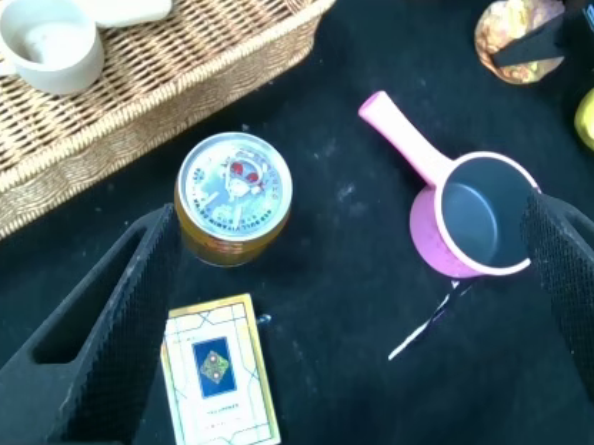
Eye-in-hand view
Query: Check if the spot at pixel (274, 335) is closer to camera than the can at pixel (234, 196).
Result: no
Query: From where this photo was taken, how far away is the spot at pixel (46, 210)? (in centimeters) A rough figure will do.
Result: 30
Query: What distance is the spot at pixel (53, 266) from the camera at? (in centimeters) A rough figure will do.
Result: 30
